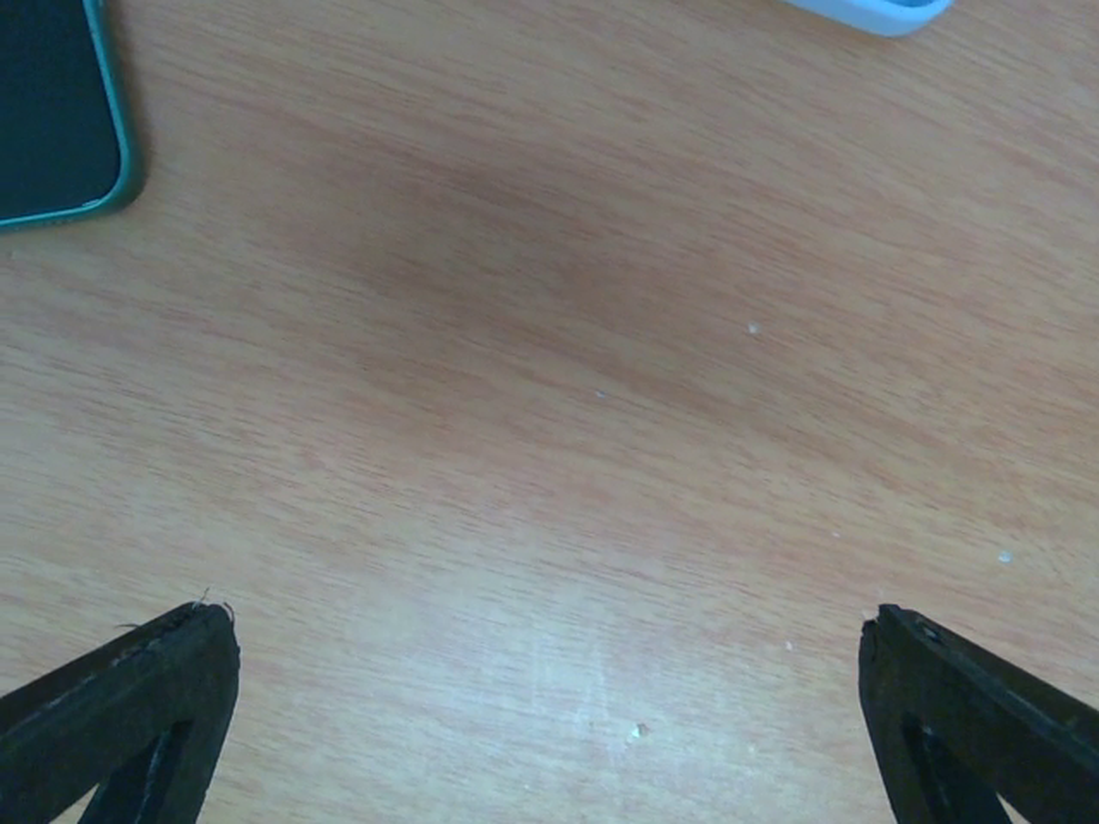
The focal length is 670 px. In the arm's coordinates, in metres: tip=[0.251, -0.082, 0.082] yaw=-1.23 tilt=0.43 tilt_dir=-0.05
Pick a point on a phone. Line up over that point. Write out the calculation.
Phone: at (71, 158)
Spot straight below the gripper: (500, 523)
Offset right in the image: about -0.094 m
Offset up in the image: about 0.084 m
Image right, in the arm's axes = (cos(yaw), sin(yaw)) = (cos(-1.23), sin(-1.23)) = (0.334, -0.942)
Image up, in the arm's axes = (-sin(yaw), cos(yaw)) = (0.942, 0.334)
Move = offset right * image right + offset up * image up = -0.094 * (0.334, -0.942) + 0.084 * (0.942, 0.334) = (0.048, 0.117) m
Target = tip + move = (0.251, -0.082) + (0.048, 0.117) = (0.299, 0.035) m
Length of the move = sqrt(0.048^2 + 0.117^2) = 0.126 m
Already lined up (within 0.02 m)? 0.126 >= 0.02, so no
